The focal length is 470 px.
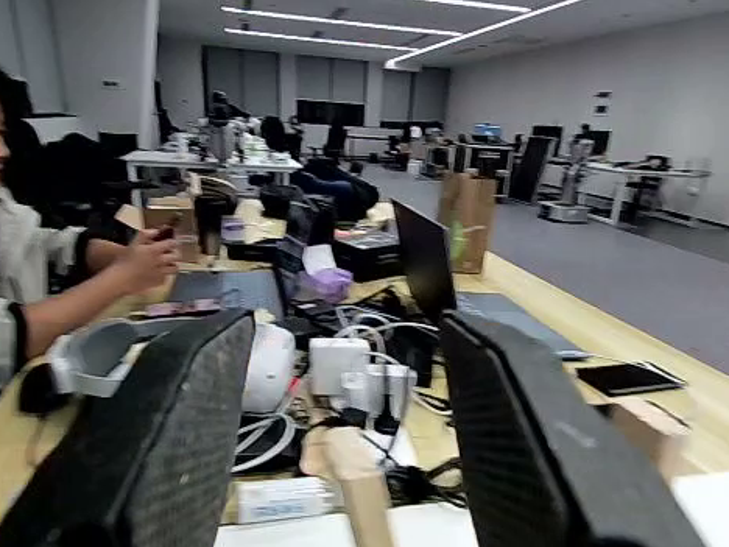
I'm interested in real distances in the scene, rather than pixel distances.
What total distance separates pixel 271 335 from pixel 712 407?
68.3 centimetres

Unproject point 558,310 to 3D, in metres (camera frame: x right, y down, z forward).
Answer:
(0.457, 0.090, 1.129)

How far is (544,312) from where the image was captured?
3.639 feet

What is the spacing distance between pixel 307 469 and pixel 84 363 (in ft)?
0.982

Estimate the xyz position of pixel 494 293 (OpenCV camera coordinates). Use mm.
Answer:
(330, 53, 1212)

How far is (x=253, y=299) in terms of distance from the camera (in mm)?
1030

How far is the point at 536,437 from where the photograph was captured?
2.37 inches

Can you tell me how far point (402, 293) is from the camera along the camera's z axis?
116.7cm

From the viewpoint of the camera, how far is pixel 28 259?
910mm

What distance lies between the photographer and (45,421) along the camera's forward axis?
0.566 m

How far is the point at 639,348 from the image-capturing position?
940 millimetres

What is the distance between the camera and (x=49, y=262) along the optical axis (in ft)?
3.248

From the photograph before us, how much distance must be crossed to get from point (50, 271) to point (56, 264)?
0.022 metres

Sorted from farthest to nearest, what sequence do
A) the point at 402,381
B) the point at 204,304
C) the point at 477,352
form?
the point at 204,304 → the point at 402,381 → the point at 477,352

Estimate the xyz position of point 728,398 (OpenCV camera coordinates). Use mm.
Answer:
(583, 202, 769)

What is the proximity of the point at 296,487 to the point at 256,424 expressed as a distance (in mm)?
113

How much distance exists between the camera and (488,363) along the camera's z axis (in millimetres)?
73

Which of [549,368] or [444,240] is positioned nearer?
[549,368]

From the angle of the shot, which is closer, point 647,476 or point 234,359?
point 647,476

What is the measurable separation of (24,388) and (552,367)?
71.2 cm

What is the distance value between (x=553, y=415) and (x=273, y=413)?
536mm

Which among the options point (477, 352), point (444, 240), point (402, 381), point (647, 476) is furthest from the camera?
point (444, 240)
